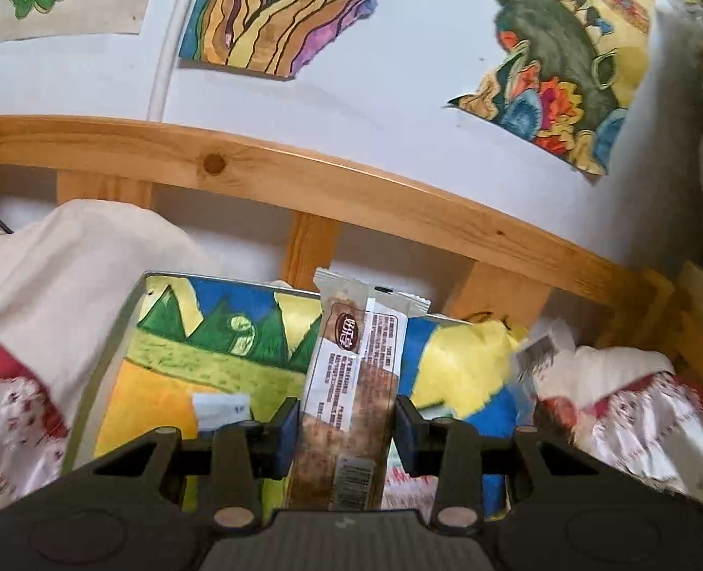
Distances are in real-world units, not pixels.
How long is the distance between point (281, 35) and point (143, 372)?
0.33 meters

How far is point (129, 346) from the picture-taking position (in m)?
0.27

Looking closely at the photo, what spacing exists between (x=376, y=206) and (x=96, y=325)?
260mm

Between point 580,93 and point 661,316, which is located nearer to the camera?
point 580,93

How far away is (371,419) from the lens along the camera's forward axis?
0.445 feet

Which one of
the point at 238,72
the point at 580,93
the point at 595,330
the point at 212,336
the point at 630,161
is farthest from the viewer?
the point at 595,330

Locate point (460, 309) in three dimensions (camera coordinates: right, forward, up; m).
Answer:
(0.119, 0.403, -0.025)

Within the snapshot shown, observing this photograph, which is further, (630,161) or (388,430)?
(630,161)

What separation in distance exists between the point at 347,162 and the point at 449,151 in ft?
0.42

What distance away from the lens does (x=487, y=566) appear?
44 millimetres

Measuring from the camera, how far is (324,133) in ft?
1.20

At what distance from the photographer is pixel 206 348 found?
0.945 feet

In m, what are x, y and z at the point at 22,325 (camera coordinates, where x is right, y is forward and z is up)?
(-0.248, 0.206, -0.024)

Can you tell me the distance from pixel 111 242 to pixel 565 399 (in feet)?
1.47

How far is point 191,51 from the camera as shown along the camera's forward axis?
0.31m

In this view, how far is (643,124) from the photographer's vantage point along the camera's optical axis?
36.6 cm

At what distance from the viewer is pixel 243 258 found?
1.185 feet
